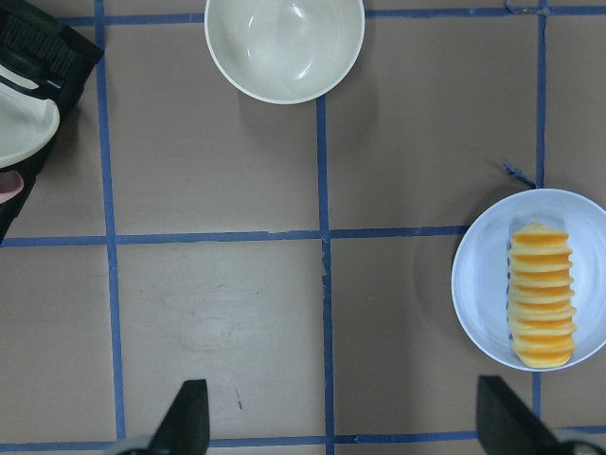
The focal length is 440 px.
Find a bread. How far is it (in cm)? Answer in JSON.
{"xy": [542, 310], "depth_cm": 45.5}
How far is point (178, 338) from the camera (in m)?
0.500
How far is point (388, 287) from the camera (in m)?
0.499
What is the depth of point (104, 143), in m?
0.484
